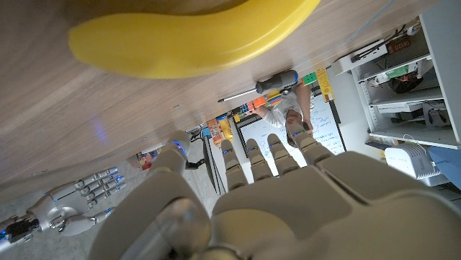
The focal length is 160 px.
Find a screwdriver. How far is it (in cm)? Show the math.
Location: (284, 79)
Edge pixels: (217, 101), (297, 74)
Size in the image = sqrt((297 - 217)**2 + (101 - 74)**2) = 84 px
True size ~ 21.0 cm
Distance from the camera = focal length * true size / size in the image = 160 * 21.0 / 84 = 40.0 cm
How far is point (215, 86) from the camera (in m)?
0.295
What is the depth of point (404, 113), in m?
1.697
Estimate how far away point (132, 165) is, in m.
1.198
